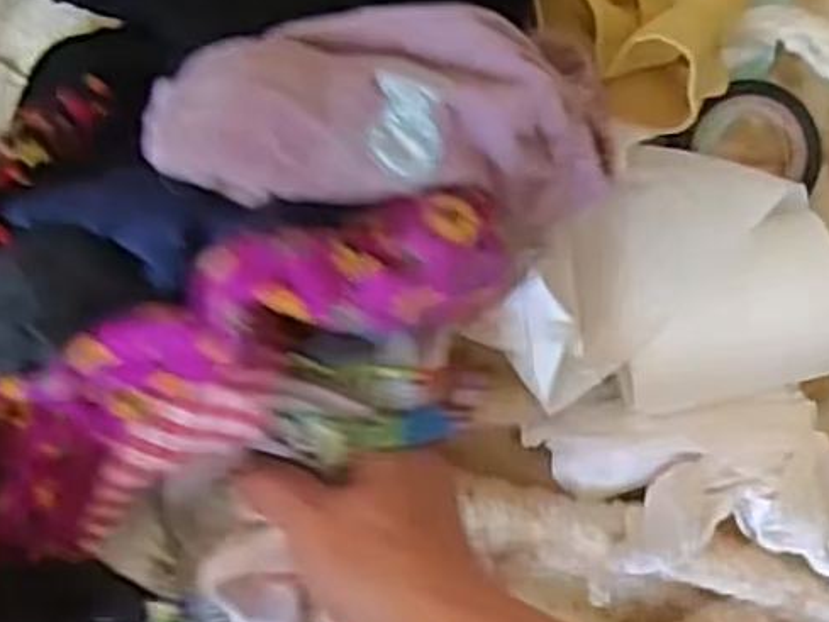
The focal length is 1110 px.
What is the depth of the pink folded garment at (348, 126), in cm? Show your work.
Edge pixels: (151, 89), (609, 160)
Physical size: about 17.1 cm
Size in pixels = sqrt((609 - 151)^2 + (160 - 89)^2) = 463 px
Depth = focal length * physical size / size in pixels = 1110 * 17.1 / 463 = 41.0 cm
